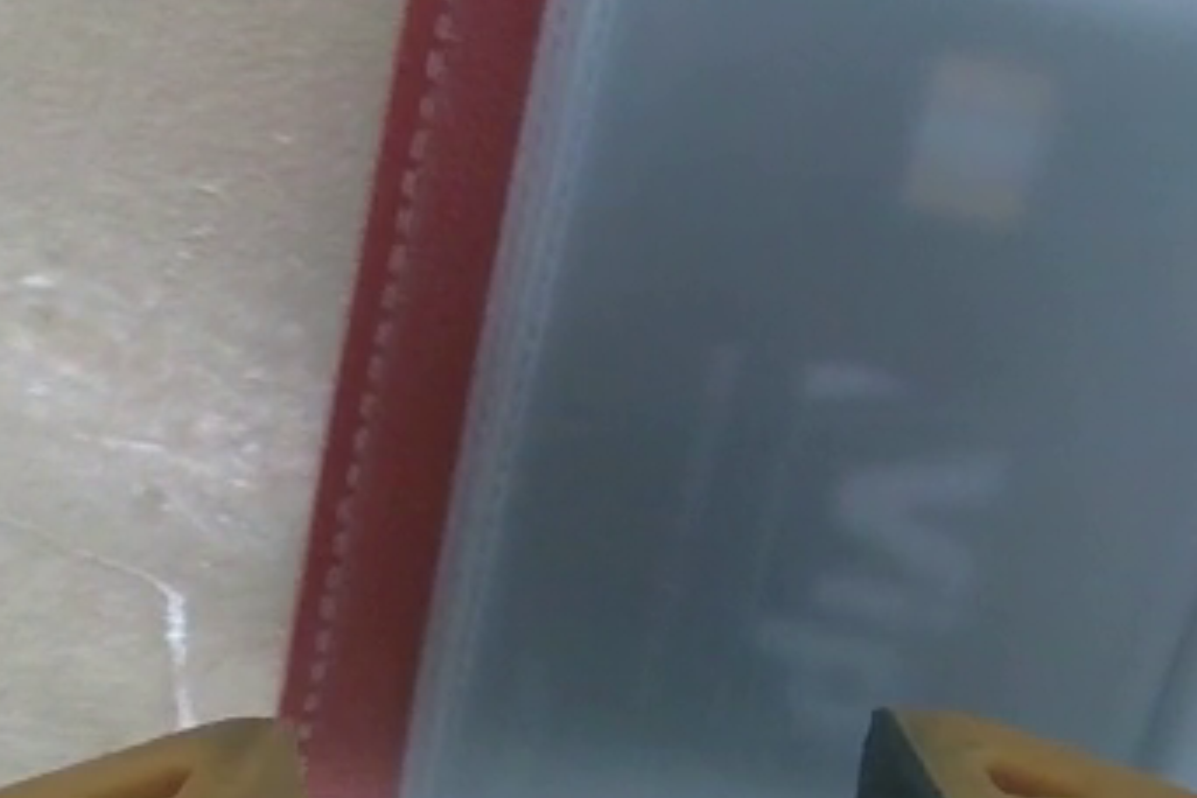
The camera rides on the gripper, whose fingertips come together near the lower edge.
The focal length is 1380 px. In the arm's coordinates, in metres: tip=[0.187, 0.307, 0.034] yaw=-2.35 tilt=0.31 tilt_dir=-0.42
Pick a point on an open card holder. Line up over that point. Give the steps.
Open card holder: at (939, 467)
Where the gripper would land: (615, 670)
Error right in the picture ≈ 0.025 m
Error up in the picture ≈ 0.019 m
Picture right, in the arm's axes = (cos(yaw), sin(yaw)) = (cos(-2.35), sin(-2.35)) = (-0.703, -0.711)
Picture up, in the arm's axes = (-sin(yaw), cos(yaw)) = (0.711, -0.703)
Move = error right × picture right + error up × picture up = 0.025 × (-0.703, -0.711) + 0.019 × (0.711, -0.703) = (-0.004, -0.031) m
New position = tip + move = (0.187, 0.307) + (-0.004, -0.031) = (0.183, 0.276) m
Distance to move = √((-0.004)² + (-0.031)²) = 0.031 m
Already lined up (within 0.02 m)? 0.031 ≥ 0.02, so no
